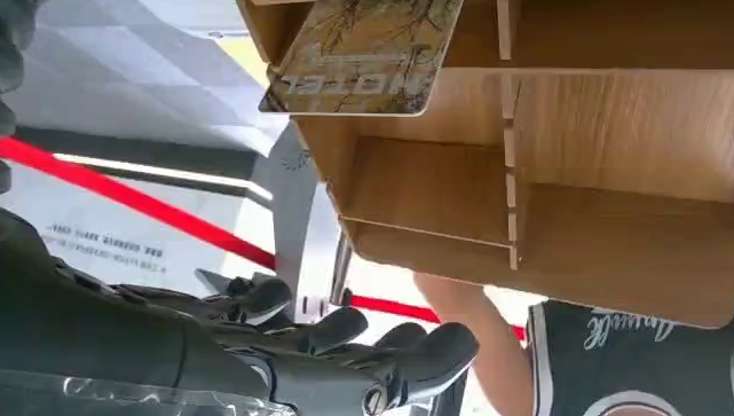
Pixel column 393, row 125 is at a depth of 28.1 cm.
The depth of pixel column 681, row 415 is 77.6 cm.
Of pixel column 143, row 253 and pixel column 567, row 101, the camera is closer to pixel column 567, row 101.
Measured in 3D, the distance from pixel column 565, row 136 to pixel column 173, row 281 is 365.1 cm.
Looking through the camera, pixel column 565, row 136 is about 23.8 cm away.
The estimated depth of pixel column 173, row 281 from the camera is 352.0 cm.
